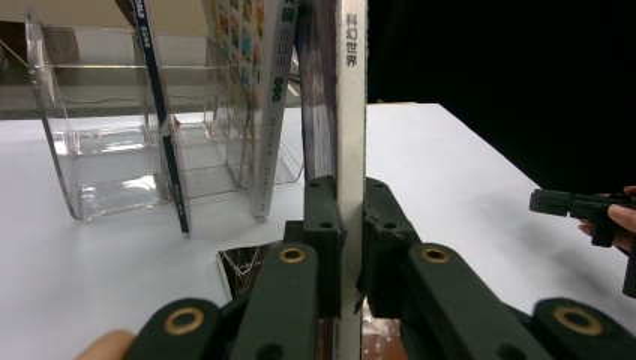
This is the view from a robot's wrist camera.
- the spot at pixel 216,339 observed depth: 5.6 cm
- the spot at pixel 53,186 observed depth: 32.3 cm
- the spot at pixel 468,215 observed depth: 46.8 cm
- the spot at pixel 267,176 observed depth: 31.6 cm
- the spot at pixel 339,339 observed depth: 9.4 cm
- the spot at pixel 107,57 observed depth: 34.3 cm
